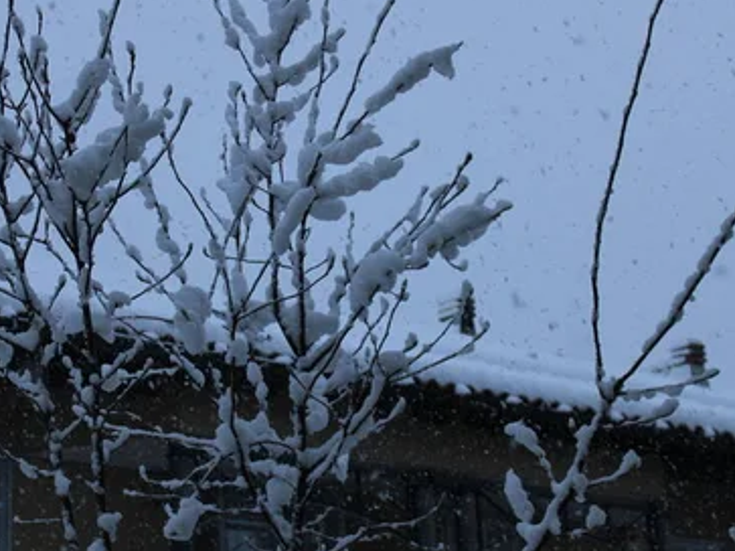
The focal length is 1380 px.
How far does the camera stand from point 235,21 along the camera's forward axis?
4151 mm

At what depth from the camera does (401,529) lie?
9.57 metres

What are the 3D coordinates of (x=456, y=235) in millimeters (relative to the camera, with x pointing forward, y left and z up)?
(3525, -225, 100)

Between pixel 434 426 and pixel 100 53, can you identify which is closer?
pixel 100 53

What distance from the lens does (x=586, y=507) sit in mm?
10829

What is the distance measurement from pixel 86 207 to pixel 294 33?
2.93ft

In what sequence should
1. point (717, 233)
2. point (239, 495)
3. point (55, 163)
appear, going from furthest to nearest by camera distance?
point (239, 495) > point (55, 163) > point (717, 233)

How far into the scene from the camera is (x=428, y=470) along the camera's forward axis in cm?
908

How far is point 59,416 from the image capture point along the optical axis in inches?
333

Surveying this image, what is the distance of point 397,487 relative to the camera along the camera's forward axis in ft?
31.1

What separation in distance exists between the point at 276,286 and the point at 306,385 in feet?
0.89

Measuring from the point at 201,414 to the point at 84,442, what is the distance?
78cm

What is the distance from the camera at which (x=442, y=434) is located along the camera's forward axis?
9.92 metres

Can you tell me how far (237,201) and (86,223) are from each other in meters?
0.40

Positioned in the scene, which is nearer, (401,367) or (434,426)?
(401,367)

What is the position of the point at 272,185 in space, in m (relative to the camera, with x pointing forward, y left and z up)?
(3.66, 0.25, 0.24)

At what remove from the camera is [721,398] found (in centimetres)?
1465

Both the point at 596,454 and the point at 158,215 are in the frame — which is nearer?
the point at 158,215

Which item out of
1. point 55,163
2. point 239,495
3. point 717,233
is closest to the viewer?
point 717,233

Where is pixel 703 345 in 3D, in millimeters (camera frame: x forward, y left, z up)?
(18271, -4361, -906)

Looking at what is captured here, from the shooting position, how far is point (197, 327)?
3.67m

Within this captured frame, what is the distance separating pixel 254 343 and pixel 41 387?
30.9 inches

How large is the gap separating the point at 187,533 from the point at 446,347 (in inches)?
351
